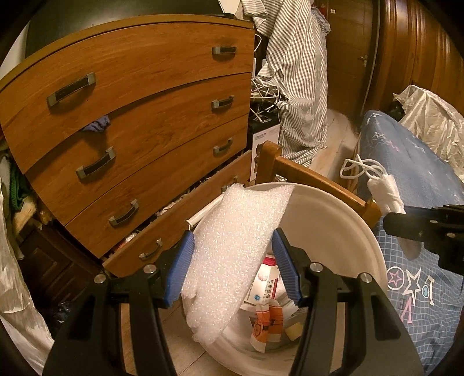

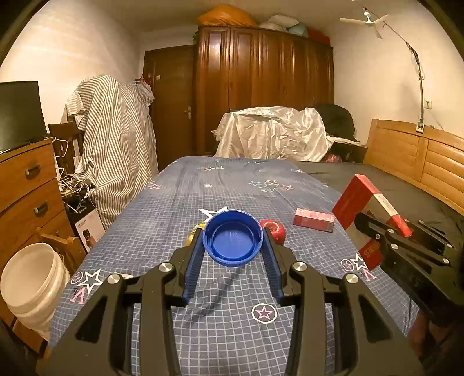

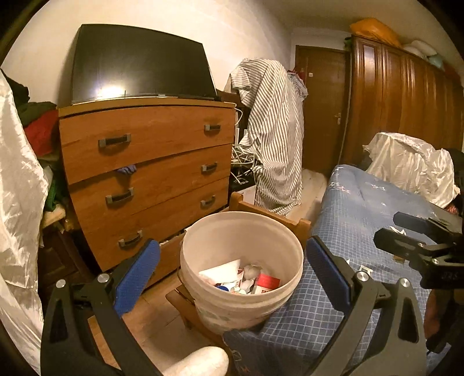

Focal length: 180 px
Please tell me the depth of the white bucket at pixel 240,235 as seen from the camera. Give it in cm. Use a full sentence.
The white bucket at pixel 240,235 appears at a camera distance of 42.9 centimetres.
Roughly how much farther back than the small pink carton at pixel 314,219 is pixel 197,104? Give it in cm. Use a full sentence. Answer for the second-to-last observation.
Relative to the small pink carton at pixel 314,219, pixel 197,104 is further back by 137.0 centimetres.
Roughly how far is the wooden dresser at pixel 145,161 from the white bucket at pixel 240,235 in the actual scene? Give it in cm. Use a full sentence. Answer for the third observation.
The white bucket at pixel 240,235 lies at a distance from the wooden dresser at pixel 145,161 of about 37.1 centimetres.
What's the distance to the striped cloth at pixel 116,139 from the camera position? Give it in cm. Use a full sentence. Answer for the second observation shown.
The striped cloth at pixel 116,139 lies at roughly 108.4 centimetres from the camera.
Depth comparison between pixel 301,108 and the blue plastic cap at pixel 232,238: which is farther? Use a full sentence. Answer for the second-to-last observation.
Looking at pixel 301,108 and the blue plastic cap at pixel 232,238, the one further back is pixel 301,108.
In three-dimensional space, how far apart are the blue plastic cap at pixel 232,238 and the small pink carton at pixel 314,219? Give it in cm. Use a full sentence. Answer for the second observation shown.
From the blue plastic cap at pixel 232,238 to the small pink carton at pixel 314,219 it is 43.1 centimetres.
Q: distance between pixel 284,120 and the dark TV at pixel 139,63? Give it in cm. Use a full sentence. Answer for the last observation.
The 3D distance between pixel 284,120 and the dark TV at pixel 139,63 comes to 108.8 centimetres.
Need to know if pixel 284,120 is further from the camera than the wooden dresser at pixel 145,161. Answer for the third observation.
Yes
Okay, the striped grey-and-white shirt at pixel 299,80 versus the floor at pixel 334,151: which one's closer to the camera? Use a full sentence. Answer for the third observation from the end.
Between the striped grey-and-white shirt at pixel 299,80 and the floor at pixel 334,151, the one that comes first in depth is the striped grey-and-white shirt.
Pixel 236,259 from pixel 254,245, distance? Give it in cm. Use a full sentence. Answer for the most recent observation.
The distance separating pixel 236,259 and pixel 254,245 is roughly 6.9 centimetres.
